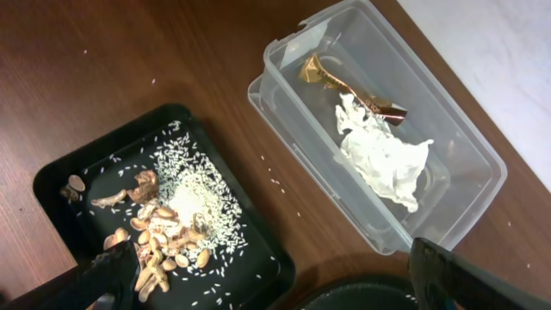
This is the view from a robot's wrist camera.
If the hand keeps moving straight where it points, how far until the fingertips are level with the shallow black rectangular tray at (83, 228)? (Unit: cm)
18.4
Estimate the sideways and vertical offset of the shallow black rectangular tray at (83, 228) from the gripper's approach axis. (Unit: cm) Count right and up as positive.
(-22.8, -14.8)
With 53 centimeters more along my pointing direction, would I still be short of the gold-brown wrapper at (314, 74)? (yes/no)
No.
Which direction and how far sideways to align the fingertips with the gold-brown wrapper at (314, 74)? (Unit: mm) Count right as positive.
58
